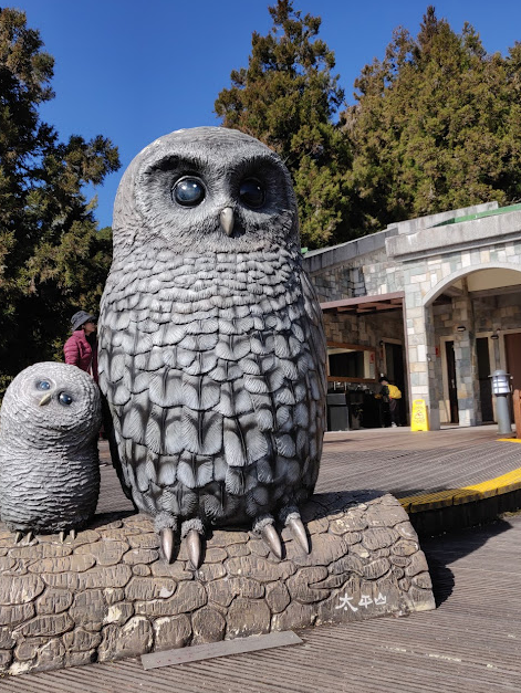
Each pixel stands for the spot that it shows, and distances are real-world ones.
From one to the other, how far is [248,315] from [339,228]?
2097 cm

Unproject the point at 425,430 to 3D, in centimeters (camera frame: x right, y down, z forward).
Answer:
(310, 158, 1231)

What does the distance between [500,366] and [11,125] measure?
13363mm

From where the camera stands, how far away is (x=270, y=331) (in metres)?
2.49

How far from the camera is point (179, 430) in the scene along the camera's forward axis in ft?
7.86

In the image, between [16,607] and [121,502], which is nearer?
[16,607]

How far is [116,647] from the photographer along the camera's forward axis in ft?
7.22

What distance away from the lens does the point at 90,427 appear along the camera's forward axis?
2476 millimetres

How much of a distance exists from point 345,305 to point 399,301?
123 centimetres

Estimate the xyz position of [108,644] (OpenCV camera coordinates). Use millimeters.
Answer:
(-517, 1019, 2192)

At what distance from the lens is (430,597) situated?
2.65 metres

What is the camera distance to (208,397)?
240cm

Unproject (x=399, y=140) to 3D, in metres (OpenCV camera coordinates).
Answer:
(5.44, -8.03, 25.99)

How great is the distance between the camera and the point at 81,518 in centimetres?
243

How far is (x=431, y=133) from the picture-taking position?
83.3ft

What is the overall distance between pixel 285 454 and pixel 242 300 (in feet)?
2.00

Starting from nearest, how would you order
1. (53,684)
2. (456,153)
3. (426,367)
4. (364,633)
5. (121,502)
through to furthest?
(53,684) → (364,633) → (121,502) → (426,367) → (456,153)

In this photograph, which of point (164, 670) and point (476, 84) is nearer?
point (164, 670)

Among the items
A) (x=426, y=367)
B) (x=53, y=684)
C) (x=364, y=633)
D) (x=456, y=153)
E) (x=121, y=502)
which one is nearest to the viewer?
(x=53, y=684)

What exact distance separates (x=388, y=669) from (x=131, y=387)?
4.34ft

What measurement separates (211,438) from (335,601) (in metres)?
0.81

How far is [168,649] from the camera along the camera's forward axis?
224cm
